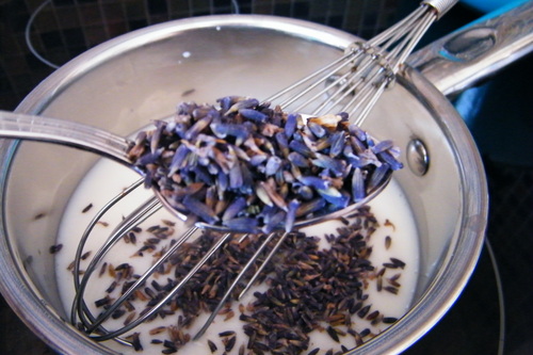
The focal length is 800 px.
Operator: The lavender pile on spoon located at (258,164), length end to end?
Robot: Approximately 0.066 metres
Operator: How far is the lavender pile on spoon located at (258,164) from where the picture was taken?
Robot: Approximately 0.189 metres
